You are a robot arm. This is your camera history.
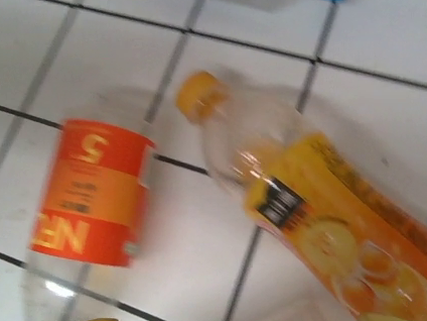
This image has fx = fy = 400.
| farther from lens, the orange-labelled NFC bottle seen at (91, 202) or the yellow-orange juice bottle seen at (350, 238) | orange-labelled NFC bottle |
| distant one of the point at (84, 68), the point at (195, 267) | point at (84, 68) |
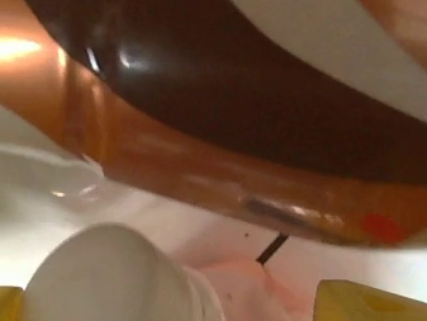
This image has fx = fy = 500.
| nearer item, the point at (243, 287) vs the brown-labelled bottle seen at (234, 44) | brown-labelled bottle seen at (234, 44) |
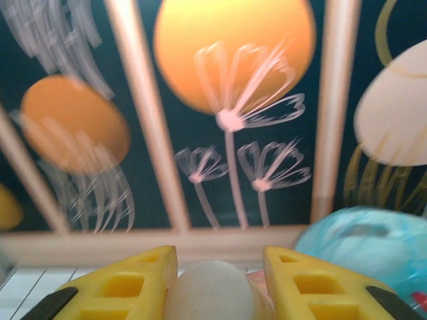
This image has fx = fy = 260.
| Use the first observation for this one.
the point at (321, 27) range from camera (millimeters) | 290 |
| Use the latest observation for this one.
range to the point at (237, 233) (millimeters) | 689 |
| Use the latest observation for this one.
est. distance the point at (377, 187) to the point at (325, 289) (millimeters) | 605 |
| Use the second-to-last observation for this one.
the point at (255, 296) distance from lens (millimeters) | 129 |
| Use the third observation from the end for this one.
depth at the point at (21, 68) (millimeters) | 325 |
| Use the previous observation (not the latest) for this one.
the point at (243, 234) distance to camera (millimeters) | 134 |
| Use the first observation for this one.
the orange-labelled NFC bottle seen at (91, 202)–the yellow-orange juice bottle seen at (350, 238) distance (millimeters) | 134 |
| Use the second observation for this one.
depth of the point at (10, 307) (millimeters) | 82 |
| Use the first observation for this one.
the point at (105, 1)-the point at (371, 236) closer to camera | point at (371, 236) |
